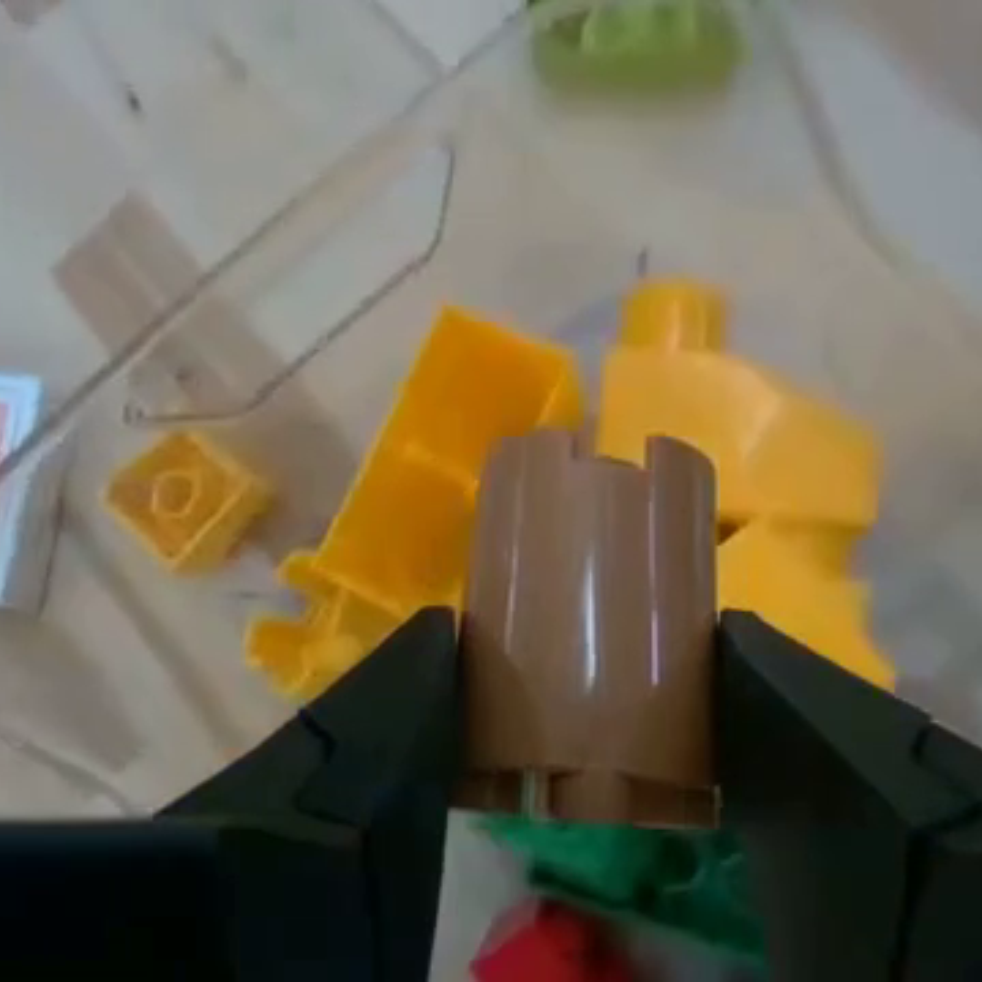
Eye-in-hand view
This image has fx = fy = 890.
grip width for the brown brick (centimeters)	3
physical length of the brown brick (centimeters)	4
